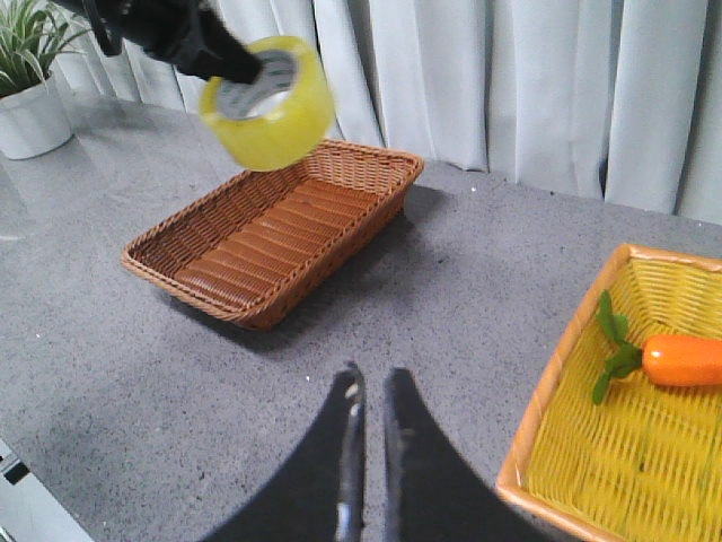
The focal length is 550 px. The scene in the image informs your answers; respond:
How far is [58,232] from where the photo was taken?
2.829 ft

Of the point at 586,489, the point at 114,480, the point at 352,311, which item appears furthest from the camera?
the point at 352,311

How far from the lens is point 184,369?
579mm

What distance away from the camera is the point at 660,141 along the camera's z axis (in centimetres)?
60.0

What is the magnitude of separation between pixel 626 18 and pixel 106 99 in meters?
1.21

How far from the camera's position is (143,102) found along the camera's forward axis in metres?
1.27

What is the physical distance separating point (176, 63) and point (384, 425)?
402 millimetres

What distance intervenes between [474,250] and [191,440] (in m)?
0.37

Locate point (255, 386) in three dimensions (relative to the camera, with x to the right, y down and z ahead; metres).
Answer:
(-0.108, 0.125, 0.542)

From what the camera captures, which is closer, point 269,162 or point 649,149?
point 269,162

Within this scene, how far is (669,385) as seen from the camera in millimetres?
444

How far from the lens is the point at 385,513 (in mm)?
89

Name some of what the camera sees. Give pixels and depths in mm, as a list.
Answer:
- brown basket (275,237): 720 mm
- tape (269,102): 459 mm

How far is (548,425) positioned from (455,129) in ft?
1.56

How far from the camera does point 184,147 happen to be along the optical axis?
3.422ft

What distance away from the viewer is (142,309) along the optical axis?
0.67 metres

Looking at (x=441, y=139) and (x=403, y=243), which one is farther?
(x=441, y=139)

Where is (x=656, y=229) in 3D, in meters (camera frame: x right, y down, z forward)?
(0.323, -0.033, 0.619)
